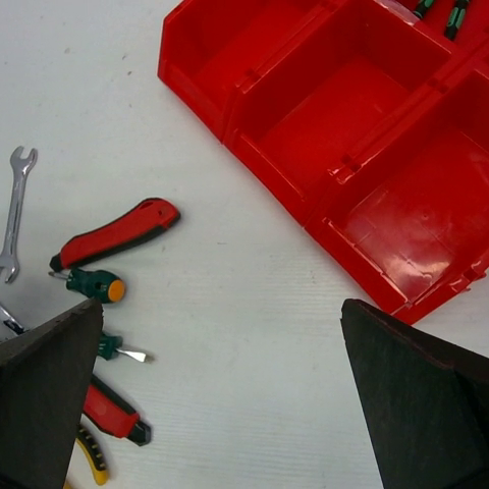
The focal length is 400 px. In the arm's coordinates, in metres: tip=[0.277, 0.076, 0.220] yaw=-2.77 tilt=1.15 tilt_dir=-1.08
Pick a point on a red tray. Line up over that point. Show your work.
Red tray: at (424, 204)
Going straight down, the gripper lands at: (290, 343)
Gap right in the image ≈ 0.127 m
Gap up in the image ≈ 0.118 m
Image right, in the arm's axes = (cos(yaw), sin(yaw)) = (cos(-2.77), sin(-2.77)) = (-0.932, -0.363)
Image up, in the arm's axes = (-sin(yaw), cos(yaw)) = (0.363, -0.932)
Move = gap right × image right + gap up × image up = 0.127 × (-0.932, -0.363) + 0.118 × (0.363, -0.932) = (-0.076, -0.156) m
Goal = tip + move = (0.277, 0.076) + (-0.076, -0.156) = (0.201, -0.080) m
Distance to move = √((-0.076)² + (-0.156)²) = 0.174 m
Lined up already (within 0.02 m)? 0.174 ≥ 0.02, so no
